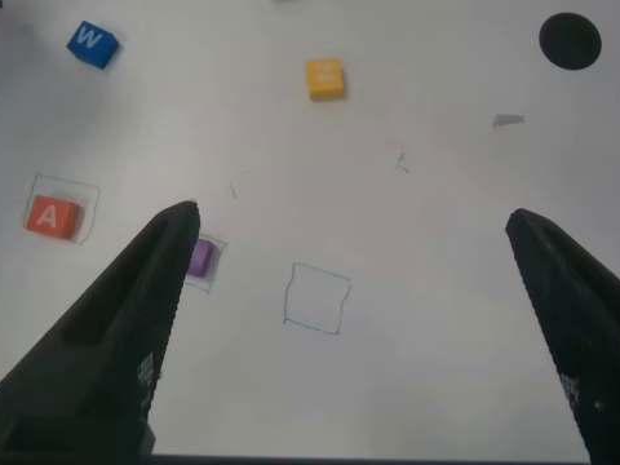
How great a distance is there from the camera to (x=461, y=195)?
14.21 inches

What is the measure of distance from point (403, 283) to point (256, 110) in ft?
0.645

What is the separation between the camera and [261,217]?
1.167ft

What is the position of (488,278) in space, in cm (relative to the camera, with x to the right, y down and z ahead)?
(15.1, 3.9, 34.9)

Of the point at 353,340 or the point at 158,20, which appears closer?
the point at 353,340

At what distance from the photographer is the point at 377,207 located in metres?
0.358

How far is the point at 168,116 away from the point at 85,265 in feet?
0.471

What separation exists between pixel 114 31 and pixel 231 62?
4.37 inches

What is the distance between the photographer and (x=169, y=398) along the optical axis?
1.085 ft

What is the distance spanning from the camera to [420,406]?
1.088 ft

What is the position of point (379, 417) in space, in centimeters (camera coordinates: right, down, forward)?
(5.5, 14.8, 33.0)

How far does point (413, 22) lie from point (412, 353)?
29.8 cm

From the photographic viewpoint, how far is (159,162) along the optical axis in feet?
1.190

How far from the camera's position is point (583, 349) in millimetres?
83

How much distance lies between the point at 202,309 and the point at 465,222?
23.3 centimetres

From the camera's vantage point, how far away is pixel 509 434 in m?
0.329

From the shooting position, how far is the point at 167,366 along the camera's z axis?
1.099 feet

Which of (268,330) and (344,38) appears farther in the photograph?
(344,38)

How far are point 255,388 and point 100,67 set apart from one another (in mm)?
307

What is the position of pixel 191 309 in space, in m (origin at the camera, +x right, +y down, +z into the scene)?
(-0.096, 0.063, 0.343)

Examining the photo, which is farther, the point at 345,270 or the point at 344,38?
the point at 344,38
